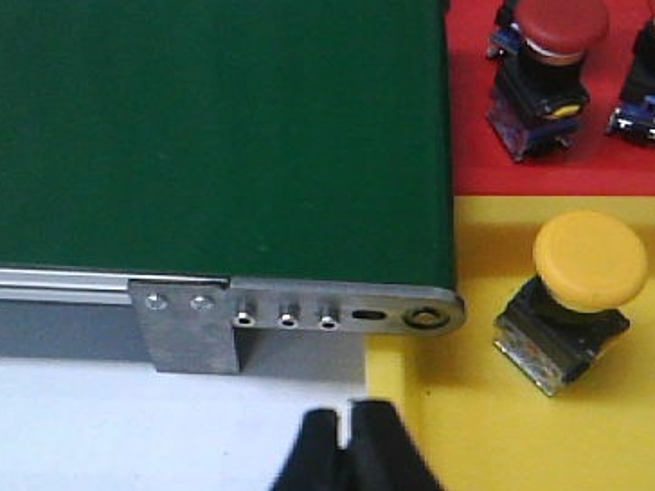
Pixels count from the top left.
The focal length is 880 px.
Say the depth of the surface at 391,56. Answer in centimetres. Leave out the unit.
35.1
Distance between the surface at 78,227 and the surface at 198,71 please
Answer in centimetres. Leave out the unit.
8.1
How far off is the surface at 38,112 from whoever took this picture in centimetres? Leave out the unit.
33.0
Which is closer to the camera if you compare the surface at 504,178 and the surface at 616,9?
surface at 504,178
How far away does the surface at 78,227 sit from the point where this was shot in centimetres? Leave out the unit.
30.4
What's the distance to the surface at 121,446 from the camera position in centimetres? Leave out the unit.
33.8
